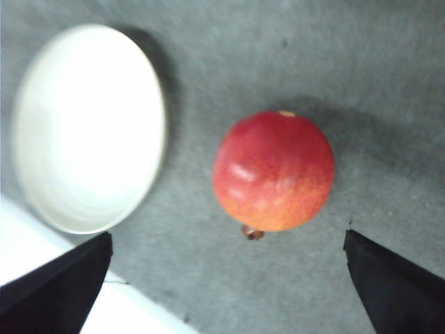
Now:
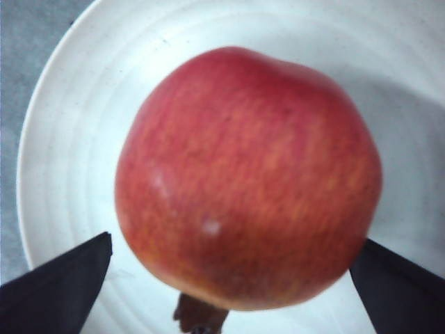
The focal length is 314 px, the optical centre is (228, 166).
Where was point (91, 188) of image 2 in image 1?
[46, 143]
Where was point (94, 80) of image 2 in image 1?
[40, 97]
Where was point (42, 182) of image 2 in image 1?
[27, 143]
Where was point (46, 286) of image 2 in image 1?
on the gripper
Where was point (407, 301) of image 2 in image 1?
on the gripper
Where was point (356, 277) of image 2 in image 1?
on the gripper
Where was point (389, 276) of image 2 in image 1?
on the gripper
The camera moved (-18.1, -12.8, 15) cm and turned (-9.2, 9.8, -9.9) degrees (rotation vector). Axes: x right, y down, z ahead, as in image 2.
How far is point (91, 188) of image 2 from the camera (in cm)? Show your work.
Same point in image 1: (46, 143)
Lens distortion: small
Without the rotation = (46, 143) rotated by (9.2, -9.8, 9.9) degrees = (-30, 43)
Disparity in y = 43 − 188 = -145 px
Pixels from centre = 43 − 166 = -123 px
Depth = (focal length × move down − pixels from centre × move ahead) ÷ disparity = (314 × (-12.8) − (-123) × 15) ÷ (-145) = (-4019.2 − (-1845)) ÷ (-145) = -2174.2 ÷ (-145) = 15.0 cm
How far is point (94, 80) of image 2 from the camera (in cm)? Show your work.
Same point in image 1: (40, 97)
Lens distortion: small
Without the rotation = (40, 97) rotated by (9.2, -9.8, 9.9) degrees = (-35, -15)
Disparity in x = -35 − 94 = -129 px
Pixels from centre = -35 − 228 = -263 px
Depth = (focal length × move right − pixels from centre × move ahead) ÷ disparity = (314 × (-18.1) − (-263) × 15) ÷ (-129) = (-5683.4 − (-3945)) ÷ (-129) = -1738.4 ÷ (-129) = 13.5 cm
